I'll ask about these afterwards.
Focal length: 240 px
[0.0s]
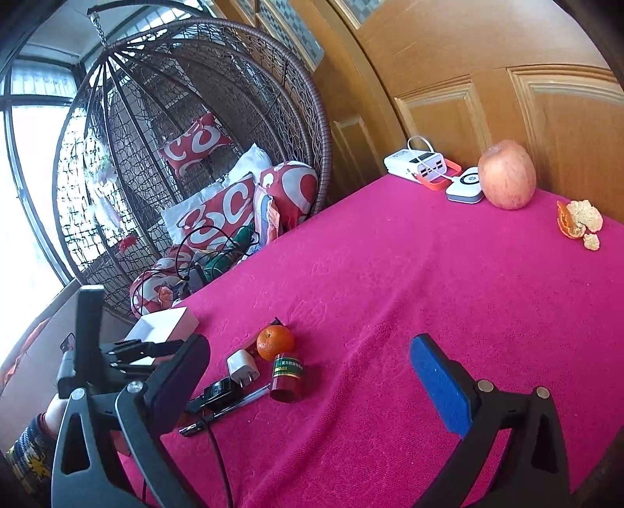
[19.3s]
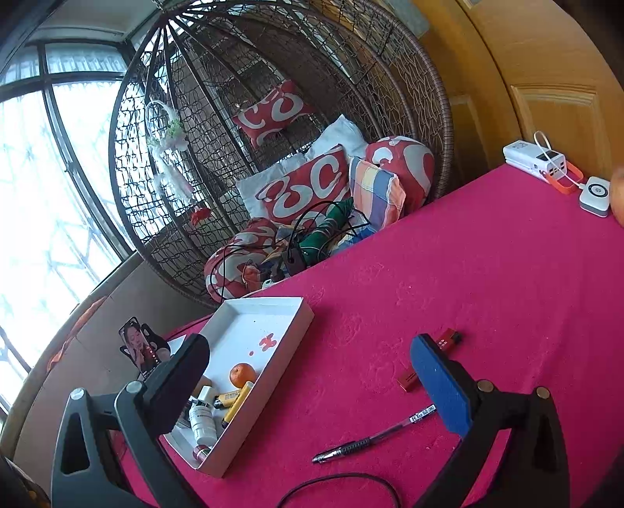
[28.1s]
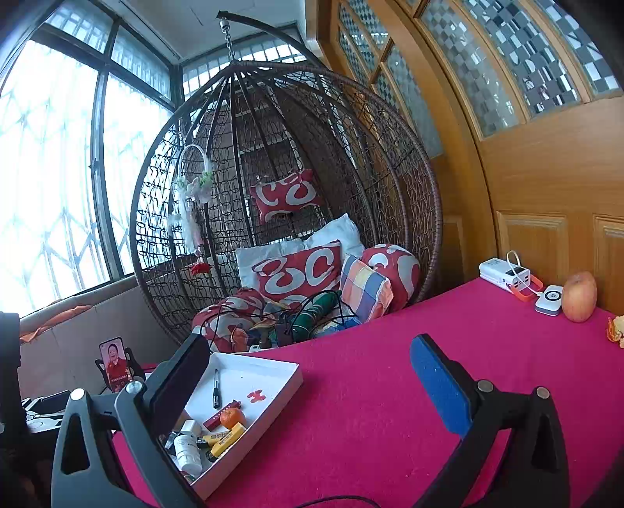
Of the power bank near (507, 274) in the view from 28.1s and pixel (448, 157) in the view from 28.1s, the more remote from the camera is pixel (448, 157) in the view from 28.1s.
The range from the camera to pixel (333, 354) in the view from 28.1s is 18.4 in.
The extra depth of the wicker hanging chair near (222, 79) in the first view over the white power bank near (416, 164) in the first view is 13.4 in.
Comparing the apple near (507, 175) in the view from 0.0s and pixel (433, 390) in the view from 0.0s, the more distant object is the apple near (507, 175) in the view from 0.0s.
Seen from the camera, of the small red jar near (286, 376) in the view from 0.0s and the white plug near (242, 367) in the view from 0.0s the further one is the white plug.
